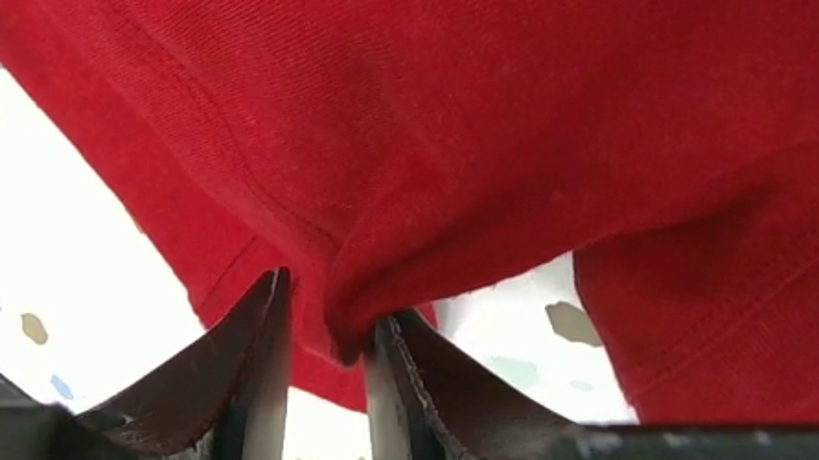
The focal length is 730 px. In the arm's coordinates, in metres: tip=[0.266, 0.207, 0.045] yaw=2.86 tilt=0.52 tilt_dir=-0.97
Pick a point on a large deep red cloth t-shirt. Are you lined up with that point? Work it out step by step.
Large deep red cloth t-shirt: pixel (400, 24)
Going straight down, the gripper lands at: (328, 282)
Gap right in the image ≈ 0.012 m
Gap up in the image ≈ 0.056 m
Image right, in the arm's axes = (cos(yaw), sin(yaw)) = (cos(2.86), sin(2.86)) = (-0.961, 0.278)
Image up, in the arm's axes = (-sin(yaw), cos(yaw)) = (-0.278, -0.961)
Move = gap right × image right + gap up × image up = 0.012 × (-0.961, 0.278) + 0.056 × (-0.278, -0.961) = (-0.027, -0.050) m
Goal = tip + move = (0.266, 0.207) + (-0.027, -0.050) = (0.239, 0.157) m
Length of the move = √((-0.027)² + (-0.050)²) = 0.057 m
Lined up (within 0.02 m)? 0.057 ≥ 0.02, so no
